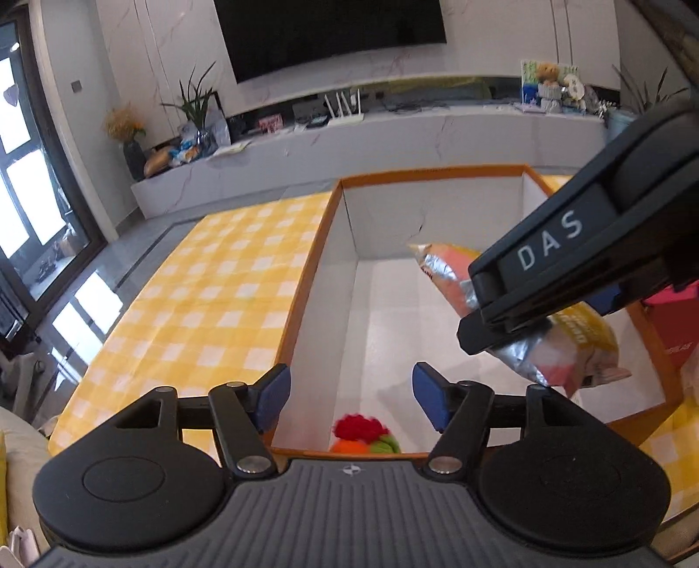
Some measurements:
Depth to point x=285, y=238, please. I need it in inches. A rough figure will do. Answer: Depth: 20 inches.
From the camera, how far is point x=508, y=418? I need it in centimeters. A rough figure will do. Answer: 8 centimeters, roughly.
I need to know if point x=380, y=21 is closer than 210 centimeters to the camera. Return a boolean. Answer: True
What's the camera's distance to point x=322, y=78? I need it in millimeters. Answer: The camera is 1544 millimeters from point x=322, y=78.
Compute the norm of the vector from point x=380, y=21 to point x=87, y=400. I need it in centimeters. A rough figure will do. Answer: I'd say 182 centimeters.
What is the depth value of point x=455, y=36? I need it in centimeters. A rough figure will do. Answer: 128 centimeters or so.
